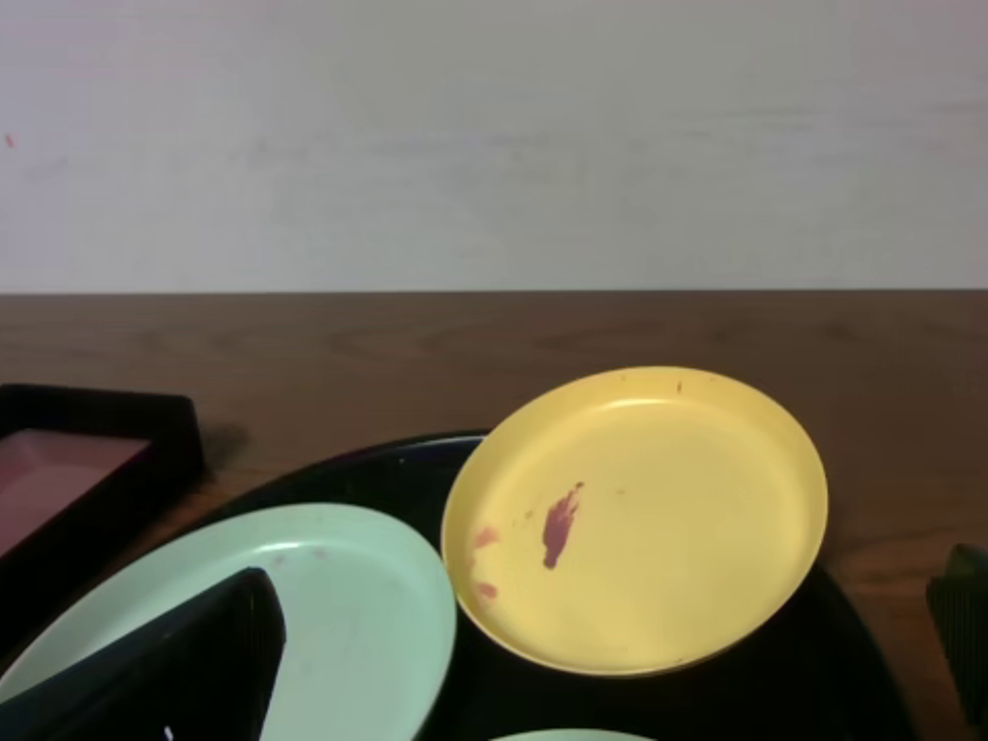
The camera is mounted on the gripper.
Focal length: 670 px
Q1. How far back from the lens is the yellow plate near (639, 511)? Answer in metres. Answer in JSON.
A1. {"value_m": 0.334}

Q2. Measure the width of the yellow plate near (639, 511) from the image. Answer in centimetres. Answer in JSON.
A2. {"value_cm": 18.0}

